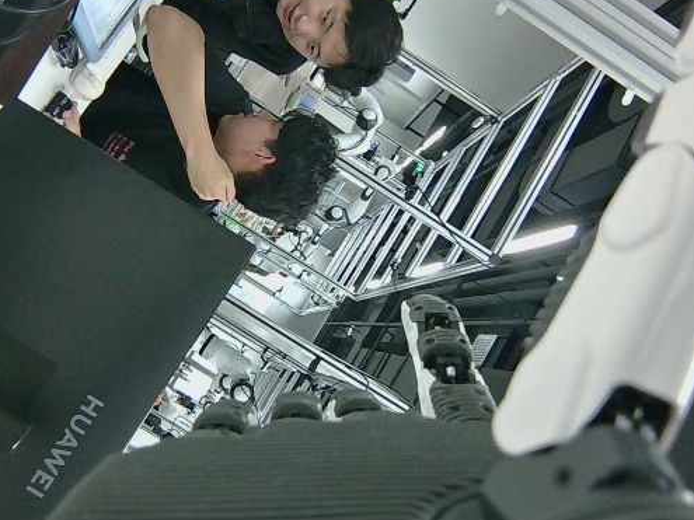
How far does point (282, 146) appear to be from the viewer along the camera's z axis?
1.313 meters

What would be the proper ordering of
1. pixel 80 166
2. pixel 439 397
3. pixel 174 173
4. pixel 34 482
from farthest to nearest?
pixel 174 173 → pixel 80 166 → pixel 34 482 → pixel 439 397

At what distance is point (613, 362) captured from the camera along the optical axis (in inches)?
3.04

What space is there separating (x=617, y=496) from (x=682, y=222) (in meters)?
0.033

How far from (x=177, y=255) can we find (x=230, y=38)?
0.773 m

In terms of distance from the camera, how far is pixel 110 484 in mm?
83

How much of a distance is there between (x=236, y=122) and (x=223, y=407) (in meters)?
1.259

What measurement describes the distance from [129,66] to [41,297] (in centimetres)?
84.3

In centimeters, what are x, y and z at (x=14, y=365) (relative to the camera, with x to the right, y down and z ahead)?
(-32.8, 10.4, 62.6)

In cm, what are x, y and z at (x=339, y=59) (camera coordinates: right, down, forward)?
(-1.3, -37.0, 119.8)

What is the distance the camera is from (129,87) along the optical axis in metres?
1.328

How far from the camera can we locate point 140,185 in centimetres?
67.0

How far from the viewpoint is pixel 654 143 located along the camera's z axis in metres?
0.086

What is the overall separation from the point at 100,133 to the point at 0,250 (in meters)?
0.746

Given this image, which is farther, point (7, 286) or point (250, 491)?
point (7, 286)

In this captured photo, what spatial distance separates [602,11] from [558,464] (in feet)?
1.959

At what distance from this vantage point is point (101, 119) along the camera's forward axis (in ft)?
4.319

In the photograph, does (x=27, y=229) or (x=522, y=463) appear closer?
(x=522, y=463)

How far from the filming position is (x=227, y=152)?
133.8 cm

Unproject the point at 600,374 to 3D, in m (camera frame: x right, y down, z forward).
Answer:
(0.030, 0.013, 0.078)

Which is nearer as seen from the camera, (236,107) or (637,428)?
(637,428)

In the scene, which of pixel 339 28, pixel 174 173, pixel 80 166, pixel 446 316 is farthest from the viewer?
pixel 174 173

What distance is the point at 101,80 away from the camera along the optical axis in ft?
3.563
